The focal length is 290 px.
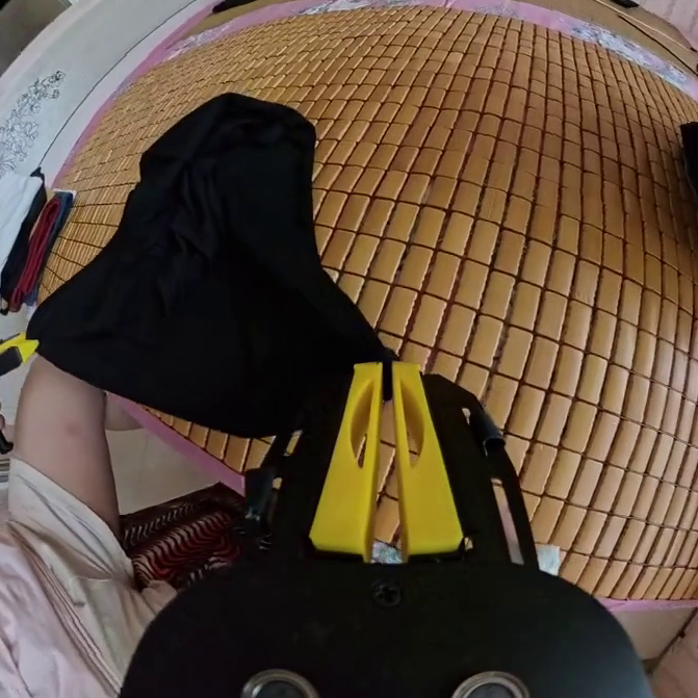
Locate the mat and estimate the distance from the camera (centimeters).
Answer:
(533, 199), 20.1 centimeters

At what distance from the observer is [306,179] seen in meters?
0.264

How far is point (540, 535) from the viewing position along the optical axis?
0.521 ft

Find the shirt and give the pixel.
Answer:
[210,272]

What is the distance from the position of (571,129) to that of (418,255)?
0.801ft

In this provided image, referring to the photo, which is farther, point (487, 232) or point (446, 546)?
point (487, 232)

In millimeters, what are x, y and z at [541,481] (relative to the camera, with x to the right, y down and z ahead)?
(137, 95, 167)

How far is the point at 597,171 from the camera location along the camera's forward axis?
18.9 cm

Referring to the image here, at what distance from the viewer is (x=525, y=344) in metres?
0.186

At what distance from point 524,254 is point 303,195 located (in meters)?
0.207

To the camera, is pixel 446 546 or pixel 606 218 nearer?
pixel 446 546

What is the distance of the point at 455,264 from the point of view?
0.684 ft

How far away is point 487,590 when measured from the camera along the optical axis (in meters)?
0.038

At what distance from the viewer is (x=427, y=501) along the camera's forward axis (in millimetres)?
62

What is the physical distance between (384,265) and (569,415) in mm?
182

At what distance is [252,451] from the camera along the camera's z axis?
23.2 centimetres

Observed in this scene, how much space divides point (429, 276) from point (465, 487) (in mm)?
178

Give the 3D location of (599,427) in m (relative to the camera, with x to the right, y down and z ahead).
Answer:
(0.185, 0.056, 0.160)

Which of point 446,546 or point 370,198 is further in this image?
point 370,198
